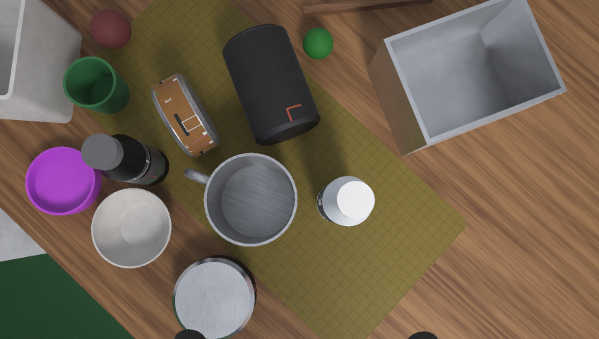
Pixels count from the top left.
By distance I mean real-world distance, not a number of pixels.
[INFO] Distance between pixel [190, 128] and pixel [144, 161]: 53 millimeters
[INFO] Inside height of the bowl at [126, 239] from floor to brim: 29 millimeters
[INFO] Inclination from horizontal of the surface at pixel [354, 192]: 0 degrees
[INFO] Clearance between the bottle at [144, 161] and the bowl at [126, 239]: 5 millimeters
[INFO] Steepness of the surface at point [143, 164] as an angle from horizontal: 89 degrees
